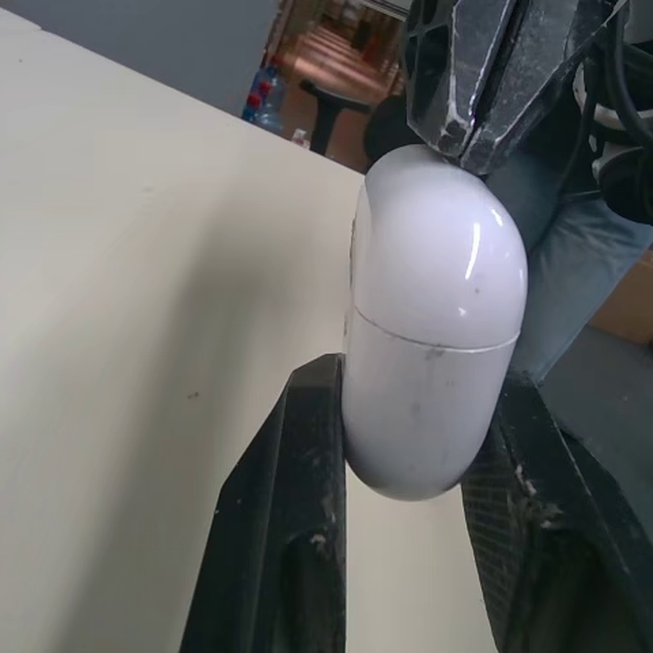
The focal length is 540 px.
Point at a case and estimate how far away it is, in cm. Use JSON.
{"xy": [437, 359], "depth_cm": 6.1}
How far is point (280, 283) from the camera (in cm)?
29.7
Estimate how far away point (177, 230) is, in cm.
29.7
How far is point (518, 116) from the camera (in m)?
0.070
